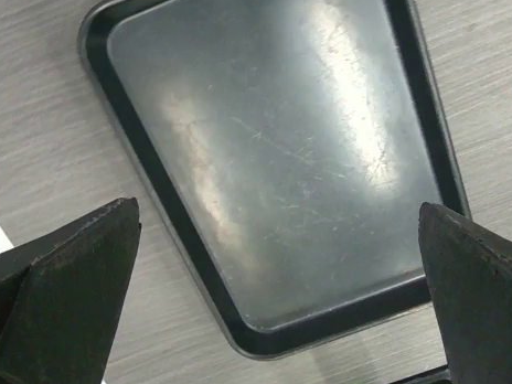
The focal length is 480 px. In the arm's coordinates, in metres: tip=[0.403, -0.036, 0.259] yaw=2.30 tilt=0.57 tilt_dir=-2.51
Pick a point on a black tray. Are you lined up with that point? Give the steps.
Black tray: pixel (257, 61)
Spot straight below the gripper: (264, 81)
Error right in the picture ≈ -0.005 m
Error up in the picture ≈ 0.017 m
Picture right, in the arm's axes = (cos(yaw), sin(yaw)) = (cos(2.30), sin(2.30)) = (-0.666, 0.746)
Picture up, in the arm's axes = (-sin(yaw), cos(yaw)) = (-0.746, -0.666)
Move = error right · picture right + error up · picture up = -0.005 · (-0.666, 0.746) + 0.017 · (-0.746, -0.666) = (-0.009, -0.015) m
Goal = tip + move = (0.403, -0.036) + (-0.009, -0.015) = (0.394, -0.051) m
Length of the move = √((-0.009)² + (-0.015)²) = 0.017 m
Lined up (within 0.02 m)? 0.017 < 0.02, so yes
